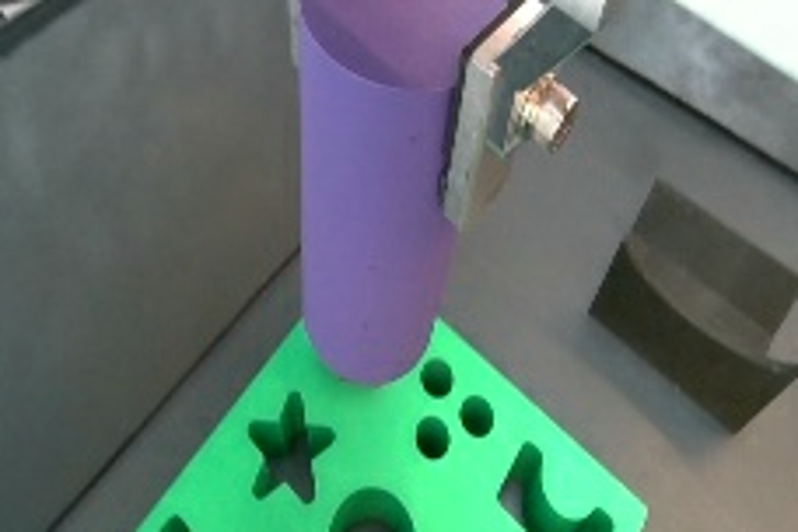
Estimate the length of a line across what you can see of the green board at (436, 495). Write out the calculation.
Real size ≈ 28.3 cm
Opposite edges: (166, 495), (631, 495)
Apparent size = 631 − 166 = 465 px
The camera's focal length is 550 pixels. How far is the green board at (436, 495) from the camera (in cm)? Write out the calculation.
Distance = focal length × real size / apparent size = 550 × 28.3 / 465 = 33.5 cm
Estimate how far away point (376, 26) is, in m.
0.130
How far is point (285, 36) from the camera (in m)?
0.462
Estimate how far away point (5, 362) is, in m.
0.352
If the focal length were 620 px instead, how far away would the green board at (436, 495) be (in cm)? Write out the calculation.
Distance = focal length × real size / apparent size = 620 × 28.3 / 465 = 37.7 cm
